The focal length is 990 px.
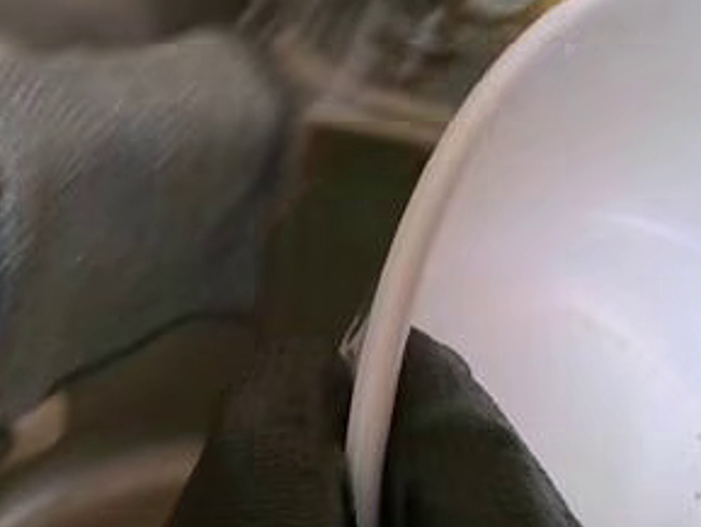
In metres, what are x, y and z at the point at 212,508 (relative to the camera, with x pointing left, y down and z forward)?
(0.009, 0.017, 0.065)

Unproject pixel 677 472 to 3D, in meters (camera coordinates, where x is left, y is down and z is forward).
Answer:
(-0.048, 0.031, 0.150)

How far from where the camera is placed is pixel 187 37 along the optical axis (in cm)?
36.2

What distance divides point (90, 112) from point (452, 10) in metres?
0.185

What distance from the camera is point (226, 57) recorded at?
35.5 centimetres

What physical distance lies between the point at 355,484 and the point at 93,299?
0.802ft

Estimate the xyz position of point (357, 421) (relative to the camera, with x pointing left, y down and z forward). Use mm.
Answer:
(0, 12, 75)

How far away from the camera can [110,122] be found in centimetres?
29.1

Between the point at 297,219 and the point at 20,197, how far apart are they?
0.129 meters

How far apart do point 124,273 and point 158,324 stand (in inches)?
1.67

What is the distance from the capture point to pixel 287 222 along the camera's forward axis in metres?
0.361

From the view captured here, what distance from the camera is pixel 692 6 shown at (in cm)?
11.1

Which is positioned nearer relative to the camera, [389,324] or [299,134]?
[389,324]

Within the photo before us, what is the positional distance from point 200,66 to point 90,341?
0.337 ft

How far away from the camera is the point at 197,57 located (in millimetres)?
347

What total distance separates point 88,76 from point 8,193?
0.211 feet

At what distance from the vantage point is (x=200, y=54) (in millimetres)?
349

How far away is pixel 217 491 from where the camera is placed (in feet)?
0.218

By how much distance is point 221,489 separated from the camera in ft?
0.218
